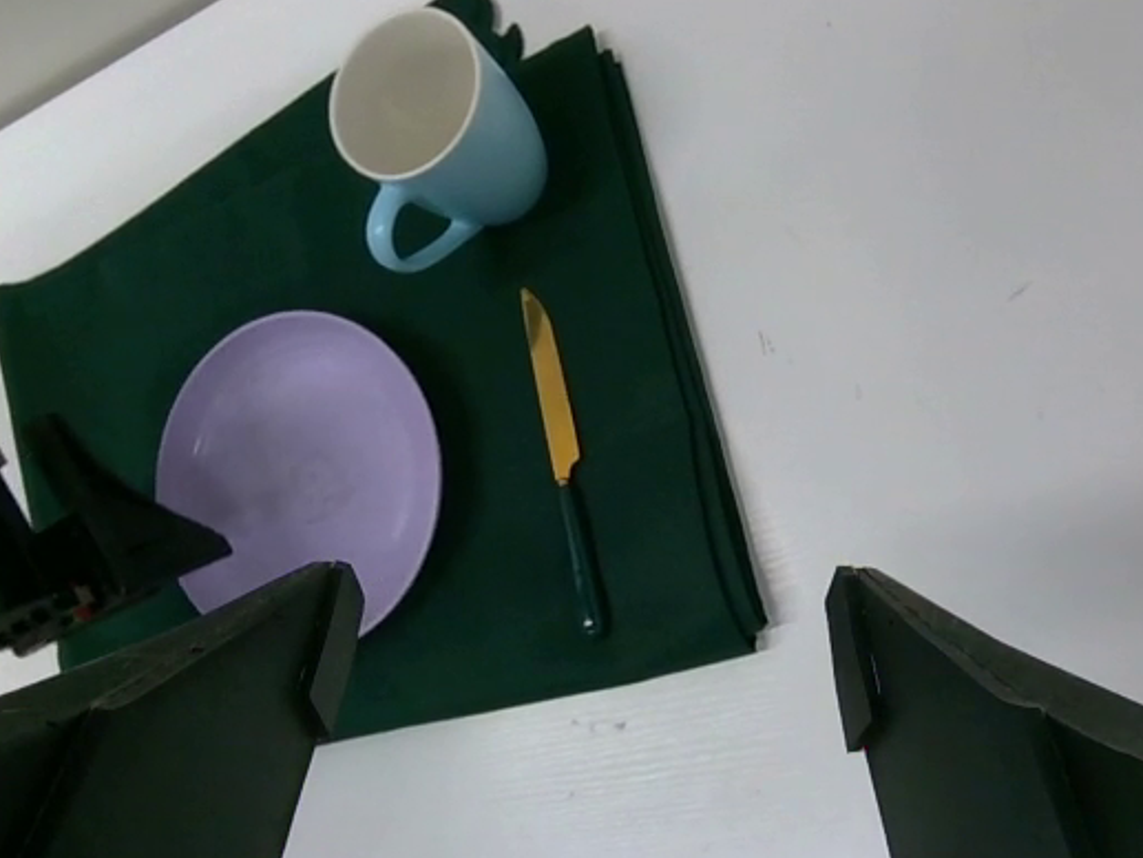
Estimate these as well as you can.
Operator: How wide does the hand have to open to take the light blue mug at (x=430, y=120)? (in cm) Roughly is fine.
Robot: Just about 9cm.
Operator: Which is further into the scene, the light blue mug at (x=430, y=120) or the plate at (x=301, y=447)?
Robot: That's the plate.
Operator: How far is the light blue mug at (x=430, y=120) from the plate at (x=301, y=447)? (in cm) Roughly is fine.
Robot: About 21cm, straight-line.
